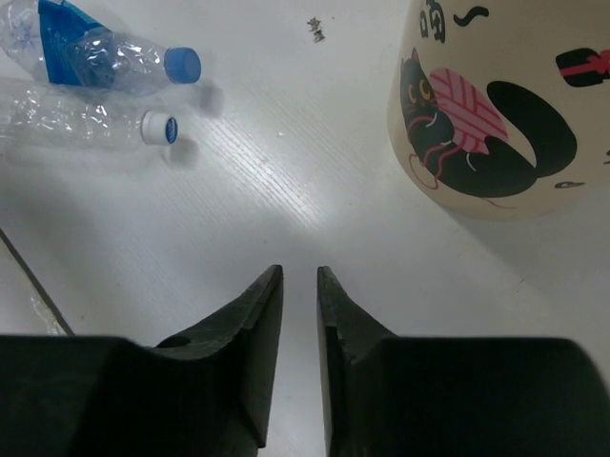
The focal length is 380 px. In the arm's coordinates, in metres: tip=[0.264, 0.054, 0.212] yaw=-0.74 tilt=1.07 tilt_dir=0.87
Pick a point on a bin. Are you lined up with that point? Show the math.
Bin: pixel (505, 48)
Going straight down, the gripper lands at: (324, 288)
Gap right in the image ≈ 0.089 m
Gap up in the image ≈ 0.096 m
Image right, in the arm's axes = (cos(yaw), sin(yaw)) = (cos(-0.74), sin(-0.74)) = (0.738, -0.674)
Image up, in the arm's axes = (-sin(yaw), cos(yaw)) = (0.674, 0.738)
Move = gap right × image right + gap up × image up = 0.089 × (0.738, -0.674) + 0.096 × (0.674, 0.738) = (0.130, 0.011) m
Target = tip + move = (0.264, 0.054) + (0.130, 0.011) = (0.394, 0.065) m
Distance to move = √(0.130² + 0.011²) = 0.130 m
Lined up (within 0.02 m)? 0.130 ≥ 0.02, so no
